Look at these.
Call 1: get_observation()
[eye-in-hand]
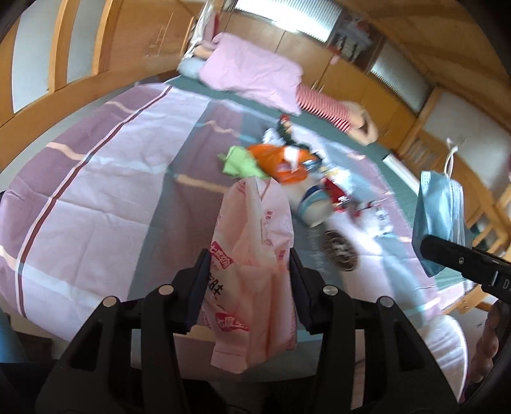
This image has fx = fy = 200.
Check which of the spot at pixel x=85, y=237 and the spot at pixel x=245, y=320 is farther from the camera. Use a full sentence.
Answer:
In terms of distance to the camera, between the spot at pixel x=85, y=237 and the spot at pixel x=245, y=320 the larger belongs to the spot at pixel x=85, y=237.
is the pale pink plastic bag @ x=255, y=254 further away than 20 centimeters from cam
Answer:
no
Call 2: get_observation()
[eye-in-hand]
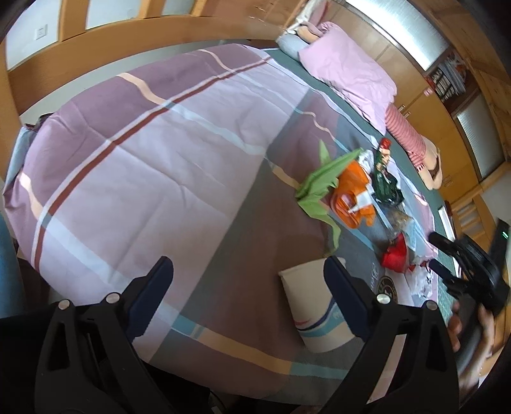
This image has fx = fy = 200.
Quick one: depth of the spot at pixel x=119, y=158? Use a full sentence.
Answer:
From where the picture was taken, the spot at pixel x=119, y=158 is about 16.3 centimeters away.
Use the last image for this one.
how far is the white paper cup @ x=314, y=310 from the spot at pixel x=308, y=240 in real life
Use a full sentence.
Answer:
The estimated distance from the white paper cup @ x=314, y=310 to the spot at pixel x=308, y=240 is 9.1 centimeters.
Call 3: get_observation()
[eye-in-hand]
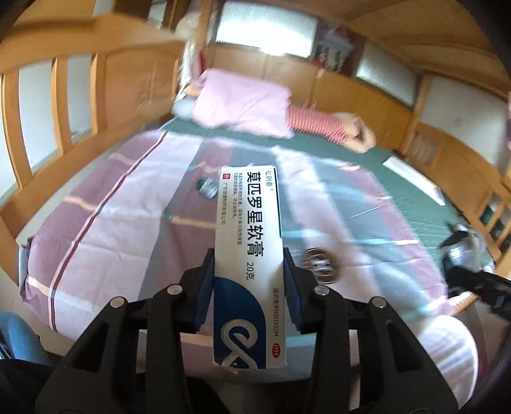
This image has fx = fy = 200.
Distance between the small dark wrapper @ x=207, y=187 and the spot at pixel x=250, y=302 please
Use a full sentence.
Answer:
Taking depth into account, the small dark wrapper @ x=207, y=187 and the spot at pixel x=250, y=302 are 32.6 centimeters apart.
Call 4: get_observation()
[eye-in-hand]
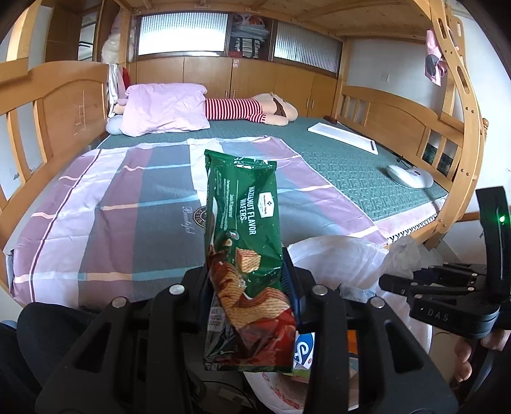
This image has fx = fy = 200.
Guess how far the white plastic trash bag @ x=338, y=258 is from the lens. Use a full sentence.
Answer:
The depth of the white plastic trash bag @ x=338, y=258 is 29.5 centimeters.
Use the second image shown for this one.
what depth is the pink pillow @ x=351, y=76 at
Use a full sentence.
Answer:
The range from the camera to the pink pillow @ x=351, y=76 is 58.1 centimeters.
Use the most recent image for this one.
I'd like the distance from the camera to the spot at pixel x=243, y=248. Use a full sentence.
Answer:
The depth of the spot at pixel x=243, y=248 is 9.5 centimeters.
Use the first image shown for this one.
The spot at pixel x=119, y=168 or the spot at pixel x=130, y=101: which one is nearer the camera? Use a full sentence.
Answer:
Between the spot at pixel x=130, y=101 and the spot at pixel x=119, y=168, the nearer to the camera turns out to be the spot at pixel x=119, y=168.
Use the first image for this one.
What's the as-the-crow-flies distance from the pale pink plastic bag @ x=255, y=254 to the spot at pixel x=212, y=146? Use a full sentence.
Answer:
The spot at pixel x=212, y=146 lies at a distance from the pale pink plastic bag @ x=255, y=254 of about 31.6 centimeters.
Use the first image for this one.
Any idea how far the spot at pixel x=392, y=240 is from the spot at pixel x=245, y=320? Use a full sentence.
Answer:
Measured point to point, the spot at pixel x=392, y=240 and the spot at pixel x=245, y=320 are 47.0 centimeters apart.
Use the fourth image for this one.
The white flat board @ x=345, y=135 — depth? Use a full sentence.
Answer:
Looking through the camera, the white flat board @ x=345, y=135 is about 123.7 centimeters away.
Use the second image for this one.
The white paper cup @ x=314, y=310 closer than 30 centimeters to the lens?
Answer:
yes
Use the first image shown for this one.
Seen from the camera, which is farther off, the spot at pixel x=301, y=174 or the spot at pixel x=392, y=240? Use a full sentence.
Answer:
Measured from the camera, the farther of the spot at pixel x=301, y=174 and the spot at pixel x=392, y=240 is the spot at pixel x=392, y=240.
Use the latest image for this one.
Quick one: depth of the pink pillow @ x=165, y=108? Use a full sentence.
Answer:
The picture puts the pink pillow @ x=165, y=108 at a depth of 89.8 centimeters.
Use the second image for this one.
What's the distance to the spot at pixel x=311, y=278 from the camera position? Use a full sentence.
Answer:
The spot at pixel x=311, y=278 lies at roughly 15.0 centimeters from the camera.
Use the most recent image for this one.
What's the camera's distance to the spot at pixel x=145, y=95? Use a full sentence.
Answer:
The spot at pixel x=145, y=95 appears at a camera distance of 88.6 centimeters.
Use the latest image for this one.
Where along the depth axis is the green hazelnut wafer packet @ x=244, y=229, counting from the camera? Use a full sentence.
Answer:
The estimated depth of the green hazelnut wafer packet @ x=244, y=229 from the camera is 9.9 centimeters.
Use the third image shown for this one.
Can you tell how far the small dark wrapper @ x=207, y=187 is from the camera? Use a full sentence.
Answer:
The small dark wrapper @ x=207, y=187 is at a depth of 39.8 centimeters.
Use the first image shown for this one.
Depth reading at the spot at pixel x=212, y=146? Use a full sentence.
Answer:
The scene depth at the spot at pixel x=212, y=146 is 37.2 centimeters.
